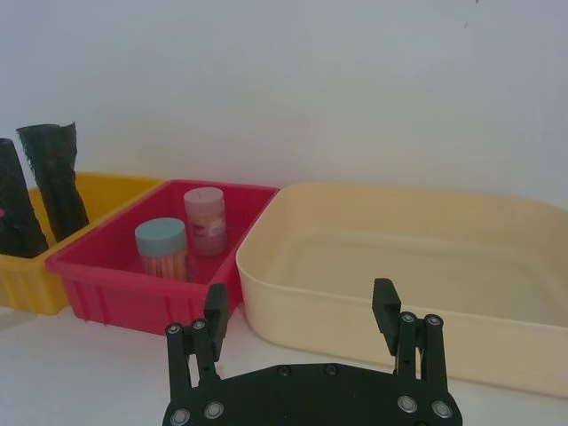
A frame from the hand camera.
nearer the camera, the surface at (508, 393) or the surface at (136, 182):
the surface at (508, 393)
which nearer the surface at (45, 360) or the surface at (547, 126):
the surface at (45, 360)
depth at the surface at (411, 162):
470 millimetres
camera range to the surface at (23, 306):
366 millimetres
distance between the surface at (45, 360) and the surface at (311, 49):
448 millimetres
